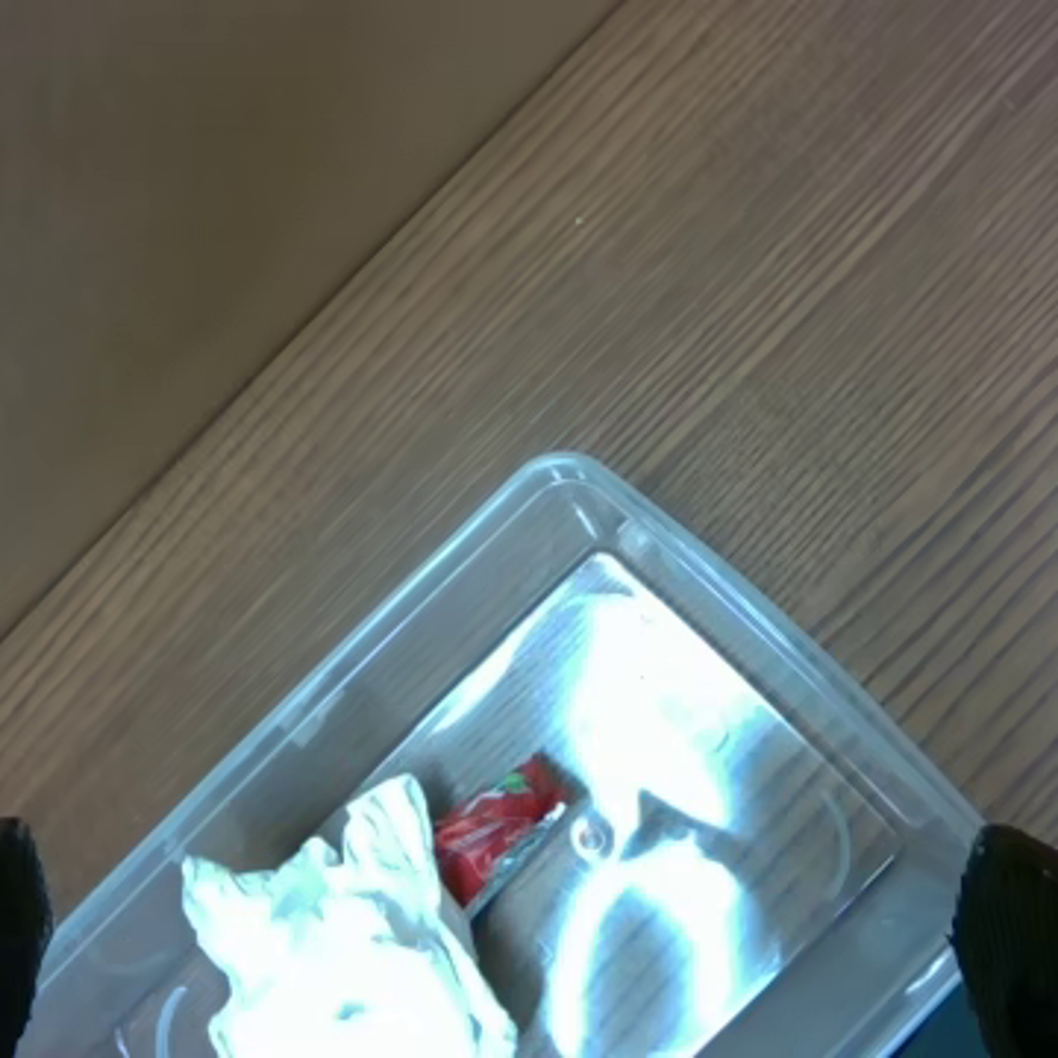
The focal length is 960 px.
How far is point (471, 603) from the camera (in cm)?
34.3
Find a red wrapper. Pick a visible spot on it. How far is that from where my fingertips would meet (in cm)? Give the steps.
Where the fingertips would meet: at (495, 875), depth ≈ 9.5 cm
Red wrapper: at (495, 821), depth ≈ 35.8 cm
Ahead = object depth - fingertip depth = 35.8 - 9.5 = 26.3 cm
Right of the fingertips ≈ 0.0 cm
Down from the fingertips ≈ 7.6 cm
Total distance = sqrt(ahead^2 + right^2 + down^2) = sqrt(26.3^2 + 0.0^2 + 7.6^2) = 27.4 cm
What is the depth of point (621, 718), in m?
0.38
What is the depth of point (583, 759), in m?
0.38
